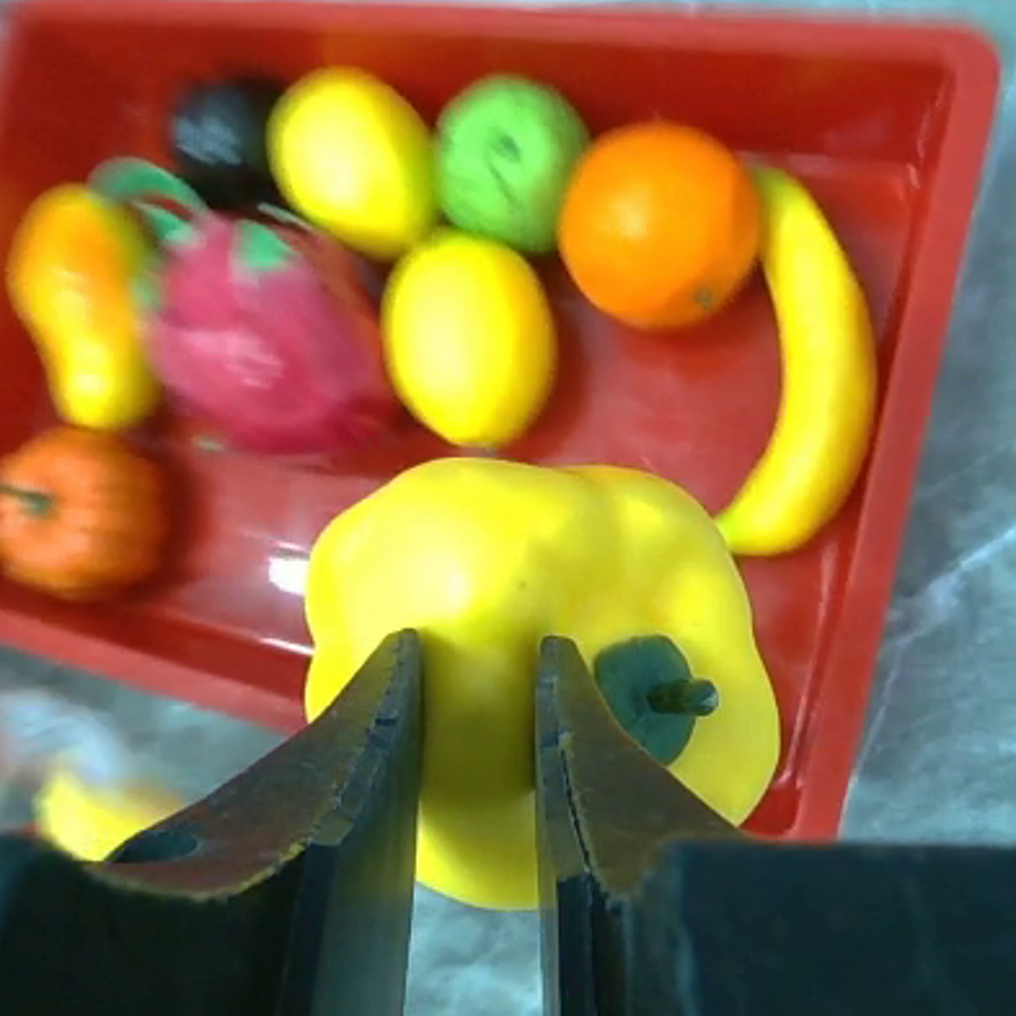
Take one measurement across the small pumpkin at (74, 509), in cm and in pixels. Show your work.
True size: about 7.8 cm
Edges: (74, 427), (74, 598)
Apparent size = 598 - 427 = 171 px
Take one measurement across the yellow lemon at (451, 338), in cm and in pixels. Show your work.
True size: about 6.8 cm
Edges: (386, 338), (554, 338)
Apparent size = 554 - 386 = 168 px
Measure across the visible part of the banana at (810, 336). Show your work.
True size: about 13.0 cm
Edges: (786, 549), (824, 212)
Apparent size = sqrt((824 - 786)^2 + (549 - 212)^2) = 339 px
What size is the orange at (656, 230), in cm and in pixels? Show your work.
True size: about 7.2 cm
Edges: (614, 316), (704, 136)
Apparent size = sqrt((704 - 614)^2 + (316 - 136)^2) = 201 px
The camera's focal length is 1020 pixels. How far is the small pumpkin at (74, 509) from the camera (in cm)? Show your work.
Depth = focal length * true size / apparent size = 1020 * 7.8 / 171 = 46.5 cm
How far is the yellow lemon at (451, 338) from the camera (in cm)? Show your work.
Depth = focal length * true size / apparent size = 1020 * 6.8 / 168 = 41.3 cm
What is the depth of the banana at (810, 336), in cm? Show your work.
Depth = focal length * true size / apparent size = 1020 * 13.0 / 339 = 39.1 cm
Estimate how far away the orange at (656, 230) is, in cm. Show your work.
Depth = focal length * true size / apparent size = 1020 * 7.2 / 201 = 36.5 cm
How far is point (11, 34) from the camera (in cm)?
46.4
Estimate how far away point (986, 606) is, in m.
0.386
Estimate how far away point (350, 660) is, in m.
0.159
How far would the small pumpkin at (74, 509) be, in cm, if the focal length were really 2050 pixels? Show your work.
Depth = focal length * true size / apparent size = 2050 * 7.8 / 171 = 93.5 cm
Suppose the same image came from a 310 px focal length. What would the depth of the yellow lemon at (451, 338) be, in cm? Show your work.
Depth = focal length * true size / apparent size = 310 * 6.8 / 168 = 12.5 cm
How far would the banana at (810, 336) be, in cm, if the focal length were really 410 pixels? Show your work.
Depth = focal length * true size / apparent size = 410 * 13.0 / 339 = 15.7 cm
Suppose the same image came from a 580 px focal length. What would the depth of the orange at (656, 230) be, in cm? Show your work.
Depth = focal length * true size / apparent size = 580 * 7.2 / 201 = 20.8 cm
